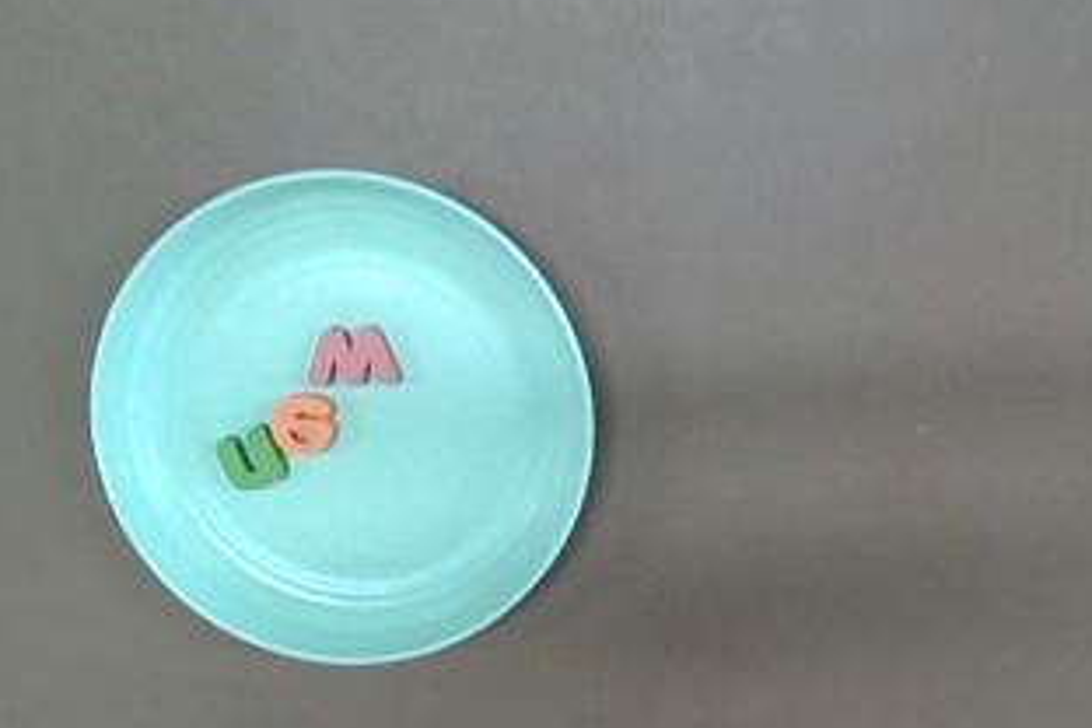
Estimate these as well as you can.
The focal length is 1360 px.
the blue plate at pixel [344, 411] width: 19.8 centimeters
